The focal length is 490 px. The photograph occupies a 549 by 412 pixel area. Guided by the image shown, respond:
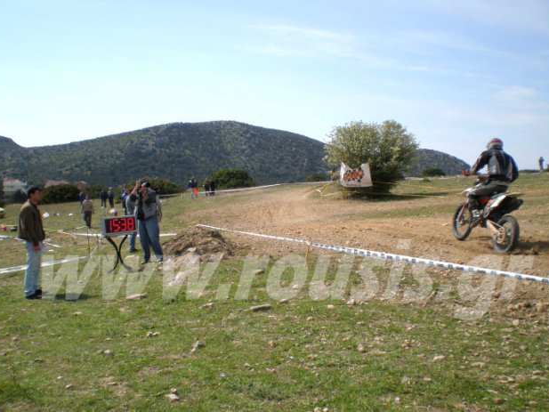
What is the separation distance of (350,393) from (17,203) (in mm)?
63181

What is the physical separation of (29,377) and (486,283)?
5928 mm

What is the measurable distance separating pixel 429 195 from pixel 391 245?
46.8 feet

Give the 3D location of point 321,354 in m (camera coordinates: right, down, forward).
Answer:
(0.50, 1.59, 5.26)

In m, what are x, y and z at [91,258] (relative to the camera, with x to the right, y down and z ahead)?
(-4.76, 1.36, 12.84)

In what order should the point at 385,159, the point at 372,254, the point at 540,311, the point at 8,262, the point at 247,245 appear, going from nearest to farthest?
the point at 540,311, the point at 372,254, the point at 247,245, the point at 8,262, the point at 385,159

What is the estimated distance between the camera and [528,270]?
741 cm

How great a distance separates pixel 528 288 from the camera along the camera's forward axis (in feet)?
21.6

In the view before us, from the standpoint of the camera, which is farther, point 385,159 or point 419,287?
point 385,159

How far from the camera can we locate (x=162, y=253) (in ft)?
37.5

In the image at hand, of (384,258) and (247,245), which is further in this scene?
(247,245)

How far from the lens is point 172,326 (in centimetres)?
669

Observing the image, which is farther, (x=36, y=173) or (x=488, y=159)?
(x=36, y=173)

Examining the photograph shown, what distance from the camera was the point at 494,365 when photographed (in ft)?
15.5

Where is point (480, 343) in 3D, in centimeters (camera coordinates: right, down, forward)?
(221, 147, 529)

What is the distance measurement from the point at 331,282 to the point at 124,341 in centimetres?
331

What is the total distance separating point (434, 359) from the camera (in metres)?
4.90

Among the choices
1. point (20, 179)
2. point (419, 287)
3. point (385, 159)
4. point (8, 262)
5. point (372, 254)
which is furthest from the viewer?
point (20, 179)

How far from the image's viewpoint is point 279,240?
38.5ft

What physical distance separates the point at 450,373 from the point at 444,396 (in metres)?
0.46

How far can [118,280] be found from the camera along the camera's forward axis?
10022 millimetres

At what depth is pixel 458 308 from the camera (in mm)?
6360

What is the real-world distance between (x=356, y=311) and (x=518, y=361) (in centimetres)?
224
